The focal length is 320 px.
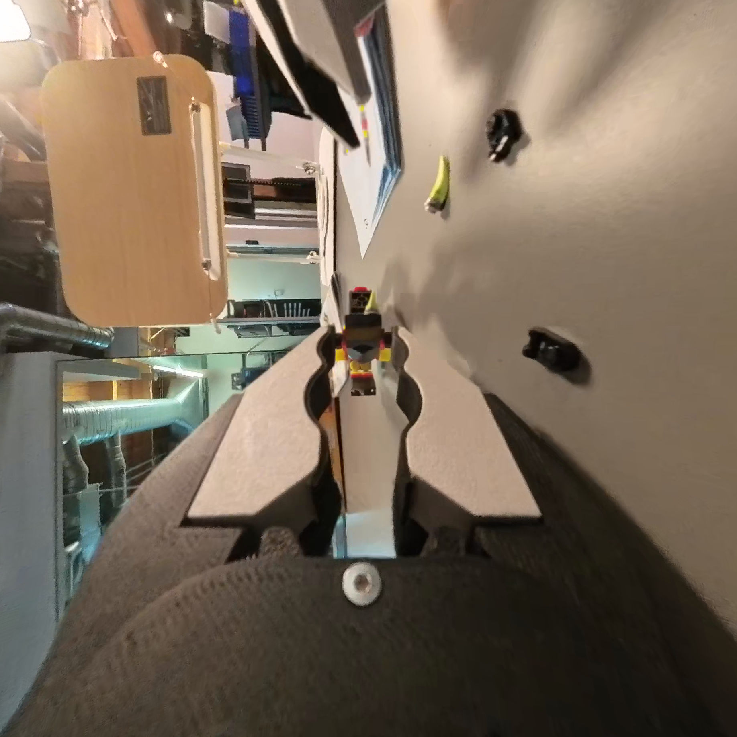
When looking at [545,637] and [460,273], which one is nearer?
[545,637]

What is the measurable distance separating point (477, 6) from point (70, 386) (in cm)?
472.5

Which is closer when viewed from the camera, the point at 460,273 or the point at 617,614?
the point at 617,614

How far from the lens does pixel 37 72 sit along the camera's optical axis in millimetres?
636

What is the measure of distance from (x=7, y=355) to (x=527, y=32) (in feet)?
11.069

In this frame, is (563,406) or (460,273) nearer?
(563,406)

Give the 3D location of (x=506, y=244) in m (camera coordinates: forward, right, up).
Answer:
(0.100, 0.043, 0.039)

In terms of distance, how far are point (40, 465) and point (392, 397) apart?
10.528 ft

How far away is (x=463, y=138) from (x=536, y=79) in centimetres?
3.8

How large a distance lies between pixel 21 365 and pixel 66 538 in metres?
1.604

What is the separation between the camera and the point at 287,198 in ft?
8.224

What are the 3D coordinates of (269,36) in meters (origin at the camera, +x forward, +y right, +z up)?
(0.133, -0.042, 0.139)

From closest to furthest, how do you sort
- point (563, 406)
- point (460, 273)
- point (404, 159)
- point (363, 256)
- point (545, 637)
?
point (545, 637) < point (563, 406) < point (460, 273) < point (404, 159) < point (363, 256)

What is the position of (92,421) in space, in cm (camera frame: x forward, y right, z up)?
(343.6, -293.5, -55.4)

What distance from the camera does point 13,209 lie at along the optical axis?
256.8 centimetres

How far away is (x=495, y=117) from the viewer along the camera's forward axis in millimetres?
94

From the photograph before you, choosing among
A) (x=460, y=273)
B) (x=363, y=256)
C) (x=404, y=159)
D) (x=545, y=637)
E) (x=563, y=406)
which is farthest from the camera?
(x=363, y=256)

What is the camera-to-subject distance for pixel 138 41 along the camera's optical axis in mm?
4409

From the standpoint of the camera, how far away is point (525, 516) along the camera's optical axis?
0.212ft

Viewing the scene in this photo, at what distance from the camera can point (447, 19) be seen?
0.127 meters

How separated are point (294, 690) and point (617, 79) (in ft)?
0.388

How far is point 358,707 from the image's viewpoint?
0.040m

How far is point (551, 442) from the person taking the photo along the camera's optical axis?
87 millimetres
